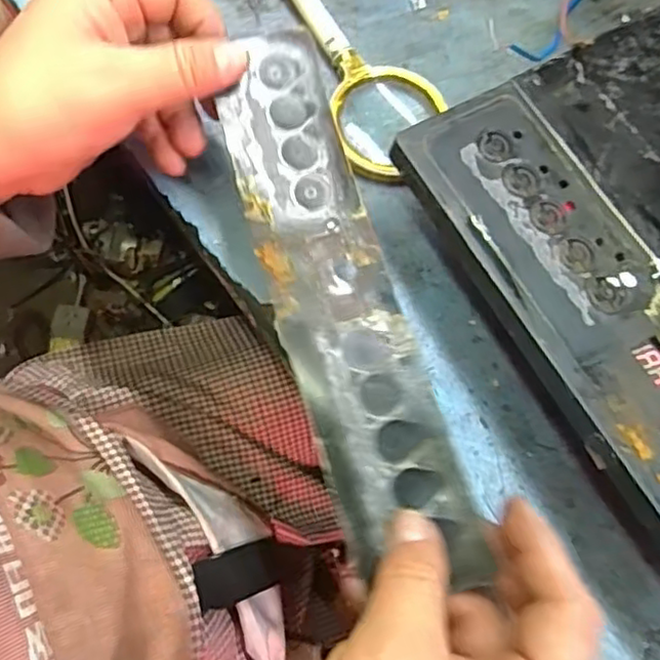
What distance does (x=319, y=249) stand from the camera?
1.011 feet

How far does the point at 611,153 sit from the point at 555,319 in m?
0.09

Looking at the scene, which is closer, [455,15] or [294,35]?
[294,35]

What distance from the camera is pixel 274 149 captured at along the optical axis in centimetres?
31.2

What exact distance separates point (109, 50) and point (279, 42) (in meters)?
0.09

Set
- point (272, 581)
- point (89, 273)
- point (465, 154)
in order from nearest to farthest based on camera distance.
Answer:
point (465, 154) < point (272, 581) < point (89, 273)

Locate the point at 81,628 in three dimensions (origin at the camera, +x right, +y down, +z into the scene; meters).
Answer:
(-0.113, 0.136, 0.301)

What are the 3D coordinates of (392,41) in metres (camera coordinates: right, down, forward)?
(0.037, -0.176, 0.403)

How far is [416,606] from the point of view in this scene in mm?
241

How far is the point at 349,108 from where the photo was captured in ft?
1.25

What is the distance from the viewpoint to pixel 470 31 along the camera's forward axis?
0.41m

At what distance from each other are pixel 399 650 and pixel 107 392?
355 millimetres

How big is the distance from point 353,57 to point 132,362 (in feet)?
1.14

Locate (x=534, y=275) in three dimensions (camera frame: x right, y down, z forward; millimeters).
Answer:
(89, -25, 301)

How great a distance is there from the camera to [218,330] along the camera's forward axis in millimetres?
626

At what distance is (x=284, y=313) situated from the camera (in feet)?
0.99

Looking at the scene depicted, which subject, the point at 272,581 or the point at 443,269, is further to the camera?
the point at 272,581

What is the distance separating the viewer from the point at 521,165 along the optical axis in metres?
0.32

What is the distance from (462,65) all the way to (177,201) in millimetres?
194

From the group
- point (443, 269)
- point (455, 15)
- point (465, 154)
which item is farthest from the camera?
point (455, 15)

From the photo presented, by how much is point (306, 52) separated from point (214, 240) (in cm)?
10.5

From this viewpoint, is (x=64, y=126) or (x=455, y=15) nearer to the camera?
(x=64, y=126)

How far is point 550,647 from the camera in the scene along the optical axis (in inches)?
9.02
